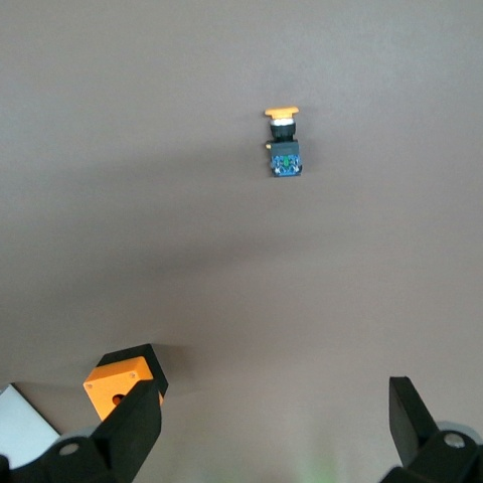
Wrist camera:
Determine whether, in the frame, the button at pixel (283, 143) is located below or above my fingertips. above
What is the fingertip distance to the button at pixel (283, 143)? 0.338 metres
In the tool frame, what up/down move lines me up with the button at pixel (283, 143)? up by 0.141 metres
